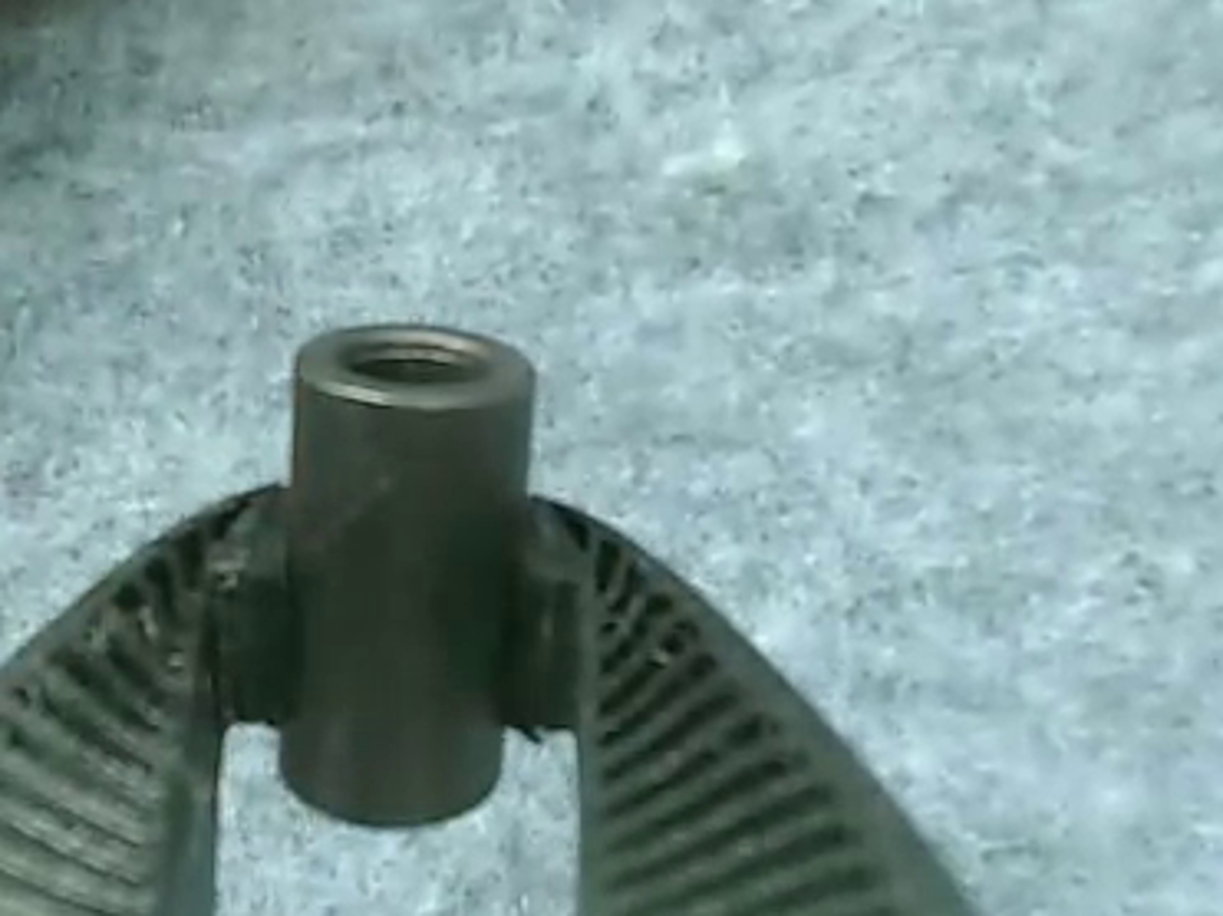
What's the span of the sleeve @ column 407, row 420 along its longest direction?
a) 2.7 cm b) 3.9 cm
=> b
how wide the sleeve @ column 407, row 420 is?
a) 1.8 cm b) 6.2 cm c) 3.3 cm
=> a
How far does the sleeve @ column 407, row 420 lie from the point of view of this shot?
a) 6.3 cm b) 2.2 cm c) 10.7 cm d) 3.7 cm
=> c
